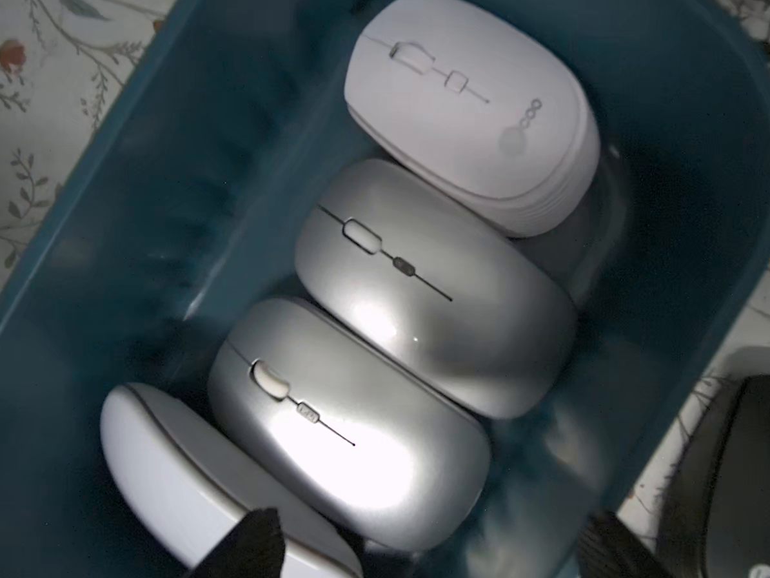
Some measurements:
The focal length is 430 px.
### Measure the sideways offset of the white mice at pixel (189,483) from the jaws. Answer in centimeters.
8.2 centimeters left.

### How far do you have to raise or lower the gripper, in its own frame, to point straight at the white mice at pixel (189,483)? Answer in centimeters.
2.9 centimeters down.

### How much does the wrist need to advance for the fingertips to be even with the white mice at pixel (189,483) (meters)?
About 0.037 meters.

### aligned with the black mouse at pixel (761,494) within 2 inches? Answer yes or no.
No.

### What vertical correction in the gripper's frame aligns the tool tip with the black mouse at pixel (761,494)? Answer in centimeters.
4.7 centimeters down.

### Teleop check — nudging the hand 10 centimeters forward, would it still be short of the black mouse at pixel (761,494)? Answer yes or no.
No.

